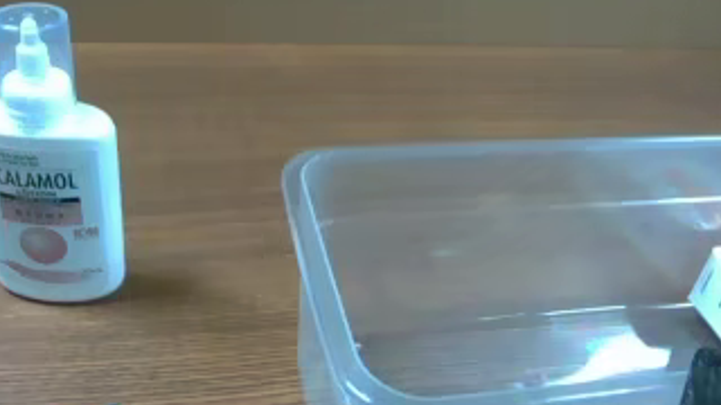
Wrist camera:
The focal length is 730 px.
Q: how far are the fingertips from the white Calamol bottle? The white Calamol bottle is 9 inches away.
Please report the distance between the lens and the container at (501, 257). 13 inches or so.
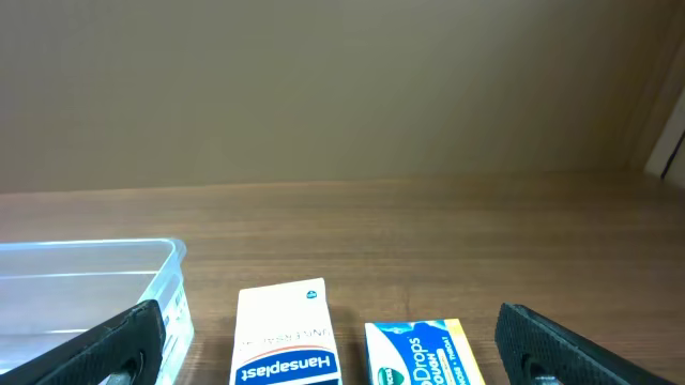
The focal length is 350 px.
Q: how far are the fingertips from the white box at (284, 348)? The white box at (284, 348) is 8 inches away.
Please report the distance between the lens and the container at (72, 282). 12 inches or so.
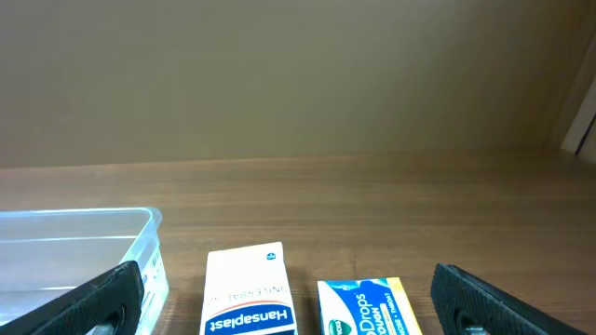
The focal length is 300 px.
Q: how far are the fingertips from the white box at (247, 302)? The white box at (247, 302) is 8 inches away.
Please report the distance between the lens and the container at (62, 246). 12 inches or so.
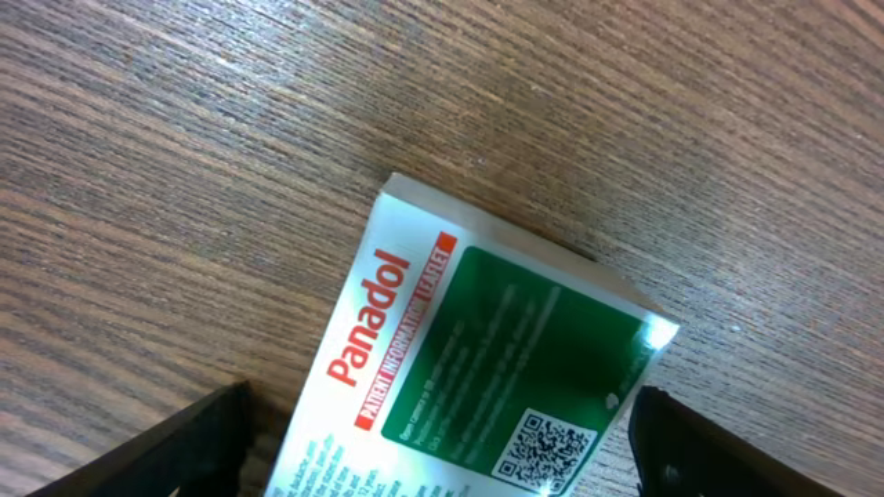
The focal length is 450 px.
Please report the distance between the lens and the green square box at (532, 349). 3 inches or so.
